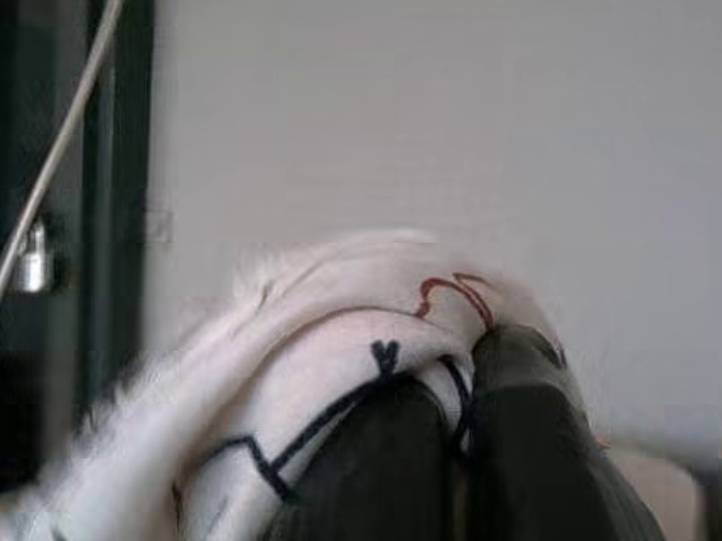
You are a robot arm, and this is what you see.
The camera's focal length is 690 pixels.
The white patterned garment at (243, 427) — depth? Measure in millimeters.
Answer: About 70 mm from the camera.
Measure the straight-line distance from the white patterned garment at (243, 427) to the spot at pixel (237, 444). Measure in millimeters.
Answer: That's roughly 2 mm.
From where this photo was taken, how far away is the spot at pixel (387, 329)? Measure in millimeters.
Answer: I'd estimate 71 mm.
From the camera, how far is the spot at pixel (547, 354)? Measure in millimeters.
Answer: Depth: 82 mm.
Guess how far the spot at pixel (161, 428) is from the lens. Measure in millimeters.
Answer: Close to 69 mm.
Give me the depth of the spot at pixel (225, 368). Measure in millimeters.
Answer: About 73 mm.
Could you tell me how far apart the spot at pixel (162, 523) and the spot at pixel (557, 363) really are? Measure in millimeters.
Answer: Best guess: 48 mm.
